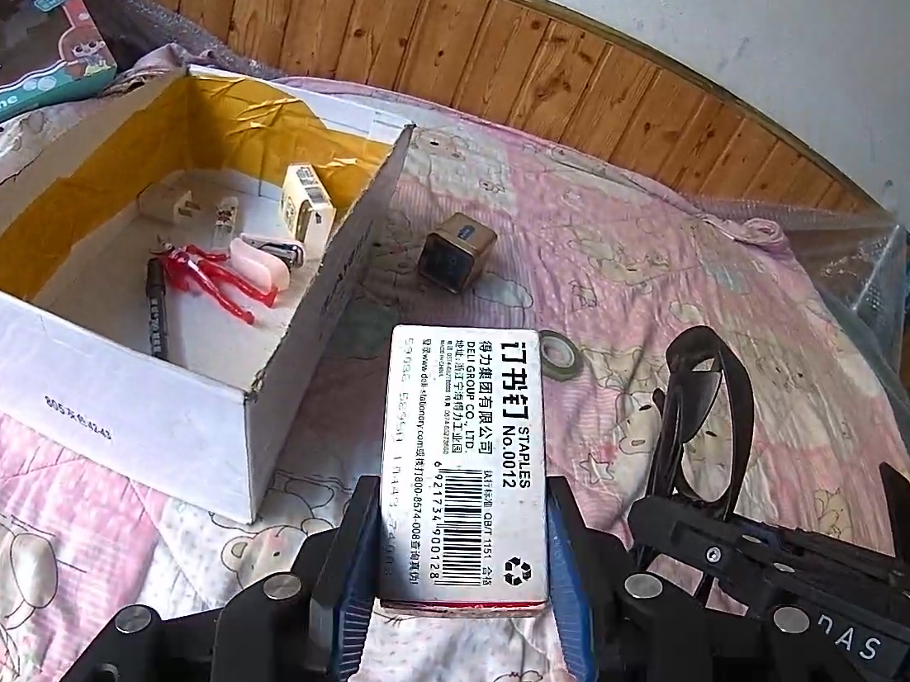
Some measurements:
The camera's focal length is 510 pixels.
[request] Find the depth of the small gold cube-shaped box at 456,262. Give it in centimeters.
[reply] Approximately 42.9 centimeters.
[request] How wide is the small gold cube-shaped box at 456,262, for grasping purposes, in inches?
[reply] It's about 2.2 inches across.
